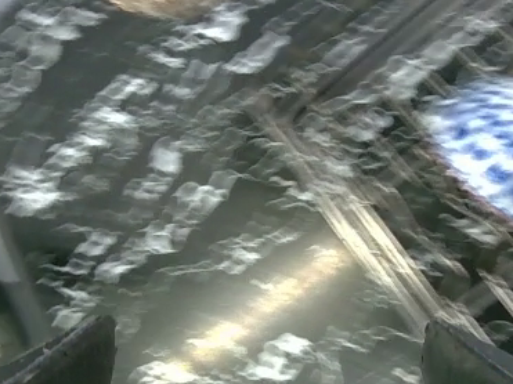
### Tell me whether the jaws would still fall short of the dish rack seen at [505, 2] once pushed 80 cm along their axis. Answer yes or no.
No.

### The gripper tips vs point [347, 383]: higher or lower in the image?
Higher.

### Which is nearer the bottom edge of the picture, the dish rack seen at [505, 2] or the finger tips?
The finger tips.

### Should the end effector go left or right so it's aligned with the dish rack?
Right.

